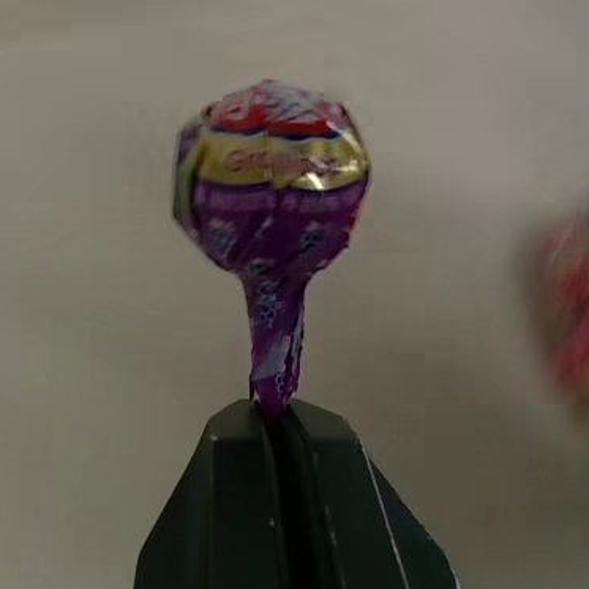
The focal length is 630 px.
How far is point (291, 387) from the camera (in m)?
0.09
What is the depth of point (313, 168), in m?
0.08
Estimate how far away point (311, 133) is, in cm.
8.5
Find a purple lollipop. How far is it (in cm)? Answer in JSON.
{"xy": [270, 157], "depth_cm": 8.5}
